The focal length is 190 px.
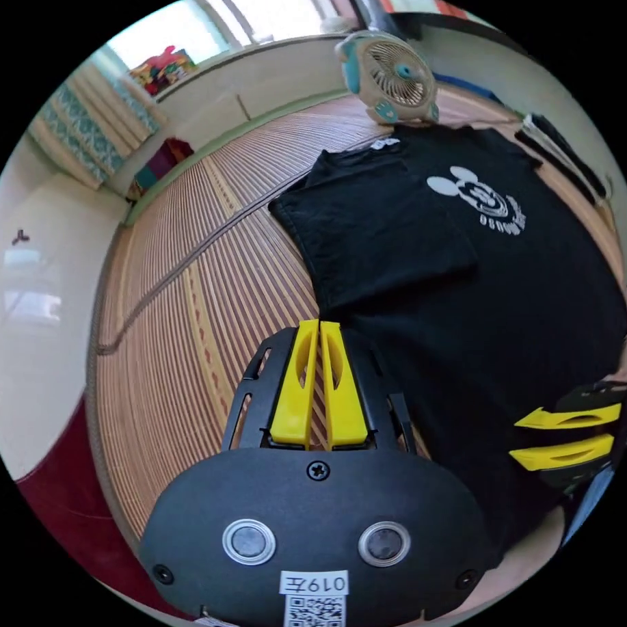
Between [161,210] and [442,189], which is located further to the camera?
[161,210]

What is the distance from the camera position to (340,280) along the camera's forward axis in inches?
9.82

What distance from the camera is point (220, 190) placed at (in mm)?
500

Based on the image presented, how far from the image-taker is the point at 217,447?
0.742ft

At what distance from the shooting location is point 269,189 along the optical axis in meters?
0.41

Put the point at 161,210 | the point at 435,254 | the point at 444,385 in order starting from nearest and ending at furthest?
1. the point at 444,385
2. the point at 435,254
3. the point at 161,210

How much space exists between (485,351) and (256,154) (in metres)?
0.84

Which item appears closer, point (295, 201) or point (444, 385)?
point (444, 385)

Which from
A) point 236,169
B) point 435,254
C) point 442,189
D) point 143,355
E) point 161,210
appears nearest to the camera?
point 435,254

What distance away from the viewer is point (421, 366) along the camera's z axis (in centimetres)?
18.0

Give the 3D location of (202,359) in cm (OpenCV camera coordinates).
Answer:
(-19.0, 7.6, 29.2)

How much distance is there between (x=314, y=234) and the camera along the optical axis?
0.30 metres

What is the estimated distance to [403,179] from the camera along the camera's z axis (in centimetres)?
29.0

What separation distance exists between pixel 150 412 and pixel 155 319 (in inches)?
8.43

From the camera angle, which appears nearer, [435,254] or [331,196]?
[435,254]

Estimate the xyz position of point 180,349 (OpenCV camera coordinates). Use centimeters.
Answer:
(-25.5, 6.5, 31.5)

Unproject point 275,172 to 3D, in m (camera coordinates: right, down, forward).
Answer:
(-0.103, -0.384, 0.442)

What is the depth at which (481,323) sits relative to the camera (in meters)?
0.18

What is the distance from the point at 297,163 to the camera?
1.419ft

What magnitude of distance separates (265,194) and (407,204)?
1.056 ft

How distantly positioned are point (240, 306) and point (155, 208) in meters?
0.92

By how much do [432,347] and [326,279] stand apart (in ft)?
0.51

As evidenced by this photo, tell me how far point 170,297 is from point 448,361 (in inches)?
21.08
